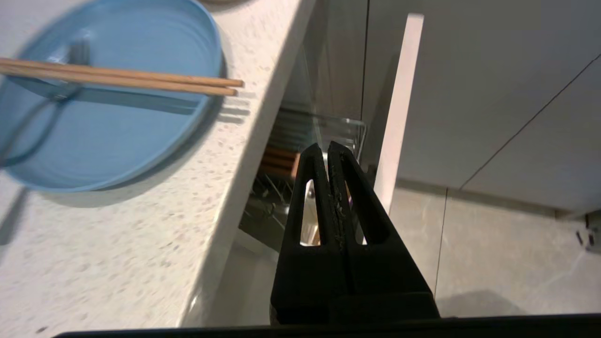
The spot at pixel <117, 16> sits 27 cm from the camera.
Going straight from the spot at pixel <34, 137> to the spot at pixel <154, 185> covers 12 cm.
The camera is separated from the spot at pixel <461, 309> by 84 cm.
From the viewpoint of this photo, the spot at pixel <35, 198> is 23 cm away.
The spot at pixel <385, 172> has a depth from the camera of 27 cm.
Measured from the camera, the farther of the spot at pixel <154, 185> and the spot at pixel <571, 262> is the spot at pixel <571, 262>.
